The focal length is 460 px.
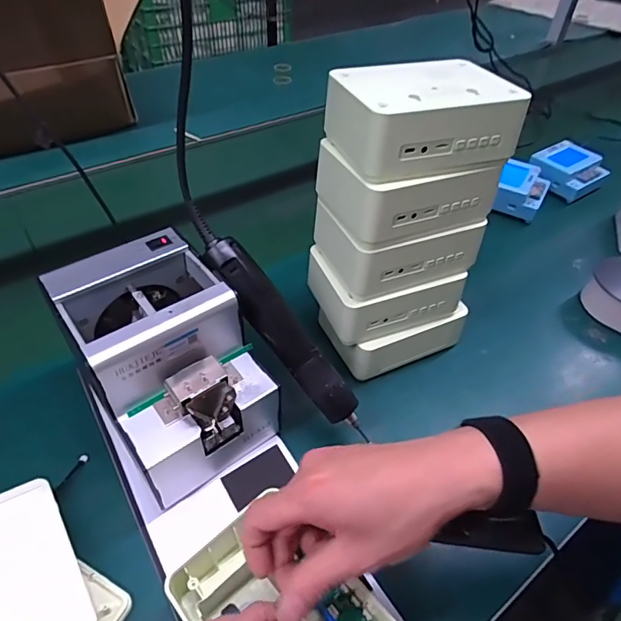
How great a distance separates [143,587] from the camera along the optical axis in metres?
0.36

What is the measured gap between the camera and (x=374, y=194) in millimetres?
360

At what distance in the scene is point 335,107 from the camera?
0.39 metres

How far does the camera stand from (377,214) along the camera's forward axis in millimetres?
372

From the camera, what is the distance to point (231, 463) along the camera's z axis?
0.42 m

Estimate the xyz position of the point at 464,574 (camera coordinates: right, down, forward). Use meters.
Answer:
(0.126, 0.215, 0.376)

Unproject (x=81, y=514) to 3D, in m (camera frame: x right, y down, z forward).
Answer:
(-0.195, 0.174, 0.393)

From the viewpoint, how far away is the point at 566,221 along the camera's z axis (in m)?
0.74

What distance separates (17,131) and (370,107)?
2.415 feet

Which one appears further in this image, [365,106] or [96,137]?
[96,137]

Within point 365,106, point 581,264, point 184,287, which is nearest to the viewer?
point 365,106

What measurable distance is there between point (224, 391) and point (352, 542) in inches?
6.34

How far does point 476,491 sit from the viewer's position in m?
0.26

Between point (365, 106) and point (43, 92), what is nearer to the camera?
point (365, 106)

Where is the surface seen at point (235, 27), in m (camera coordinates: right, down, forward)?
(-0.295, -1.113, 1.813)

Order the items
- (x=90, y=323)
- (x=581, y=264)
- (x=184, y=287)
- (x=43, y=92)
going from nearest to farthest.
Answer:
(x=90, y=323) → (x=184, y=287) → (x=581, y=264) → (x=43, y=92)

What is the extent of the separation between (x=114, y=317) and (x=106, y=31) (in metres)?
0.66

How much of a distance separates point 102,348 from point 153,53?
1853 millimetres

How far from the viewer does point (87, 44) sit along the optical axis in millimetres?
812

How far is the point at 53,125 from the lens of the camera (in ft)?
2.67

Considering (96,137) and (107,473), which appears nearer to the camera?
(107,473)

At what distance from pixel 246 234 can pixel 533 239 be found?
448 millimetres

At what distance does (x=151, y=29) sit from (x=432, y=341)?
180.4 centimetres
